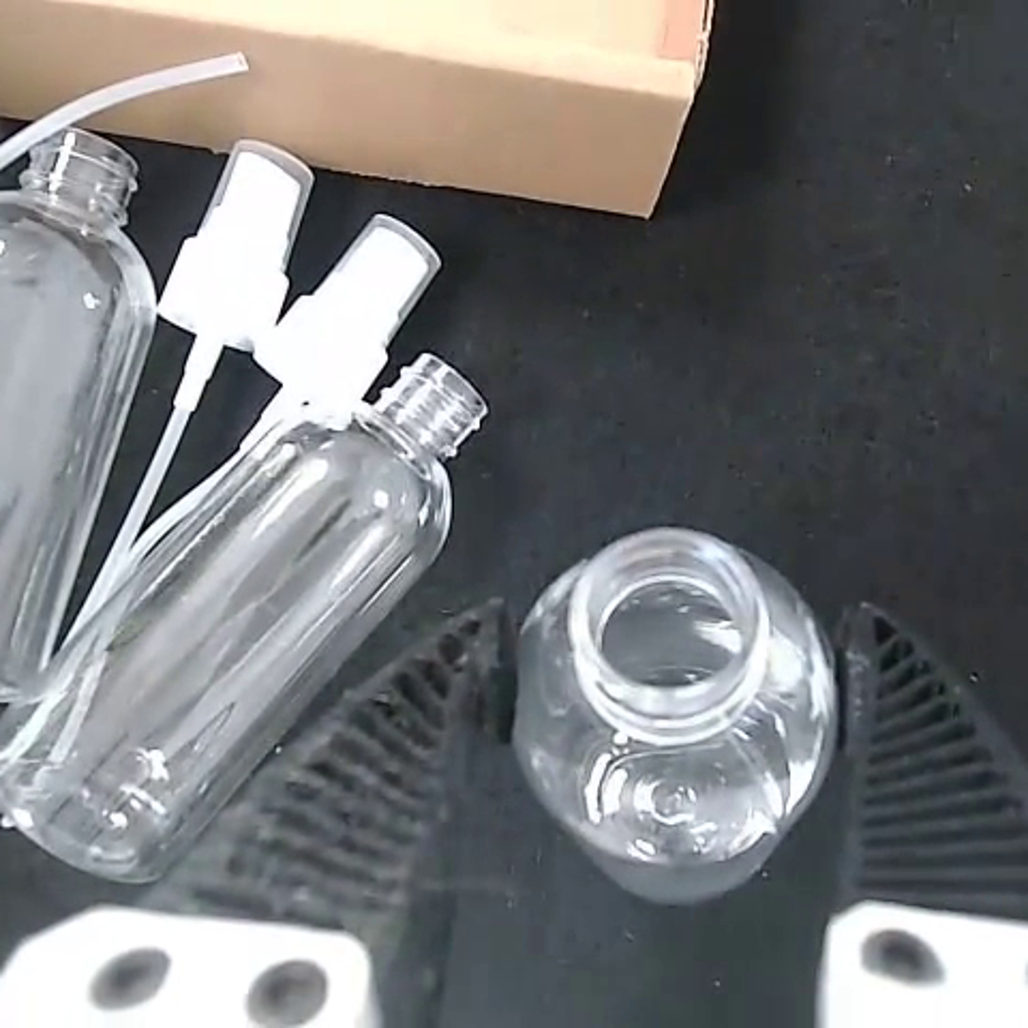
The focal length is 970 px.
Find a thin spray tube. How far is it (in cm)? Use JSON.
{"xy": [193, 73], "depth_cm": 19.2}
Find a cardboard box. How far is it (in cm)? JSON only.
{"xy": [555, 101], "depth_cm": 19.0}
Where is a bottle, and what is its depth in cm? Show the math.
Location: (48, 290)
Edge pixels: (47, 142), (47, 660)
Apparent span = 660 - 142 = 518 px
Actual span: about 10.3 cm
Depth = focal length * actual span / apparent span = 970 * 10.3 / 518 = 19.3 cm
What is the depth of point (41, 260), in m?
0.188
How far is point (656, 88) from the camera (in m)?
0.183
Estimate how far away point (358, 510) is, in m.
0.196
